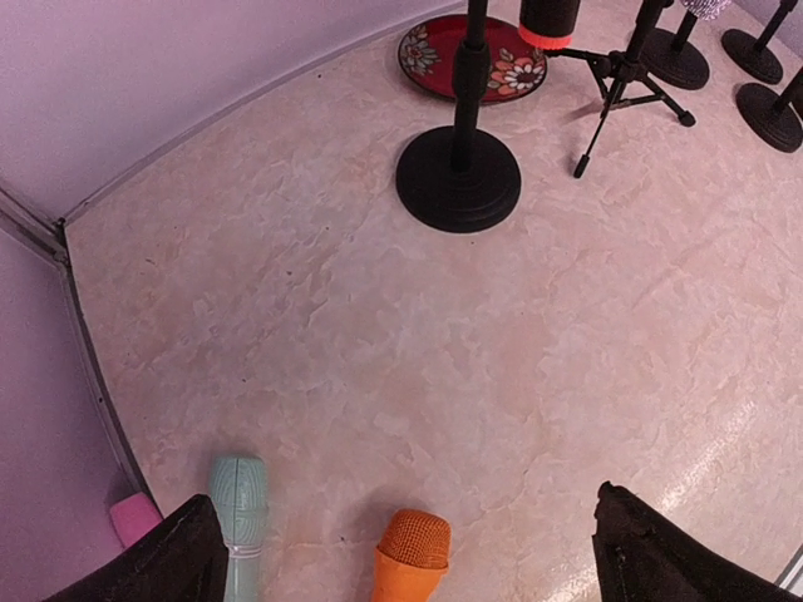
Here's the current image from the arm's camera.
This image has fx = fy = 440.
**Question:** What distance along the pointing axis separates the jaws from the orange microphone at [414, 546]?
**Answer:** About 89 millimeters

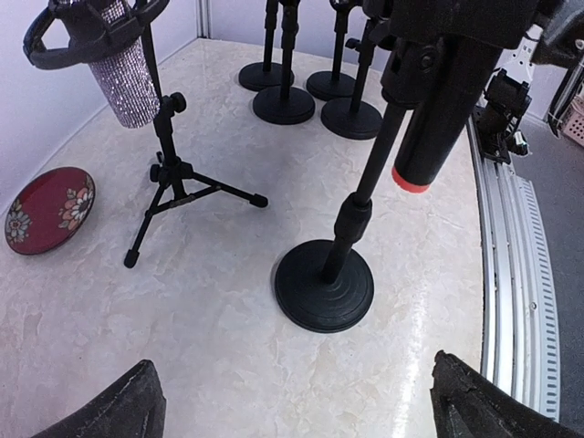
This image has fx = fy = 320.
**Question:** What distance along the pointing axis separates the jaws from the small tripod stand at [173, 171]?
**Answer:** About 273 millimeters

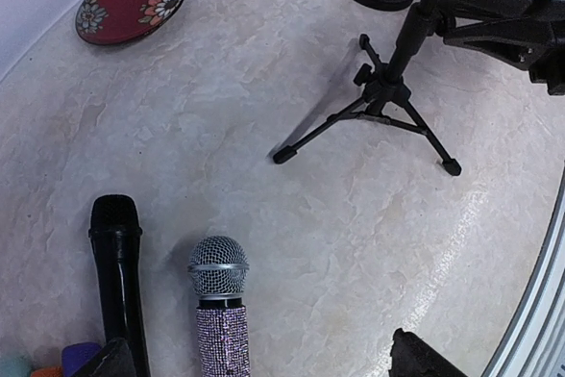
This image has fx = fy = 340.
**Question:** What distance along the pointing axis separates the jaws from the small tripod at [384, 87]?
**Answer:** About 219 millimeters

